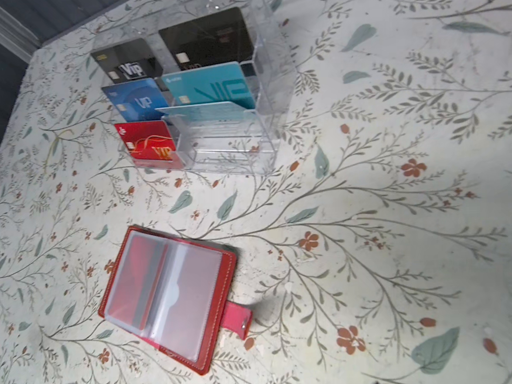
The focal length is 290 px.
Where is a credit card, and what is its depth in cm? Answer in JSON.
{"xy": [136, 98], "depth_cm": 31.7}
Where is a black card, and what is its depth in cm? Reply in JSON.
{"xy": [128, 62], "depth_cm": 30.1}
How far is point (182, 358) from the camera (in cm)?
27.0
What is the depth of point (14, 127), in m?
0.626
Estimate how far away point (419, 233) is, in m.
0.205
